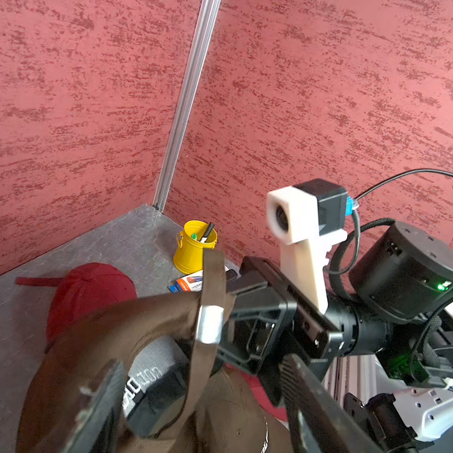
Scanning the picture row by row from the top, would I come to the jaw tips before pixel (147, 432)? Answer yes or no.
yes

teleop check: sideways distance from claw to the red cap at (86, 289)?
20.6 cm to the left

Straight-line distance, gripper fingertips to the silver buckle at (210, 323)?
6.9 cm

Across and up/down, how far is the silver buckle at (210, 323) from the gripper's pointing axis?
0.5 cm to the right, 3.9 cm down

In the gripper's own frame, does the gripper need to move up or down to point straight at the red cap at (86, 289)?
down

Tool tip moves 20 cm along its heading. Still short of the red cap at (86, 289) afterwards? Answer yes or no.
yes

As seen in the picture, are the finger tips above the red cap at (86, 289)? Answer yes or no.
no

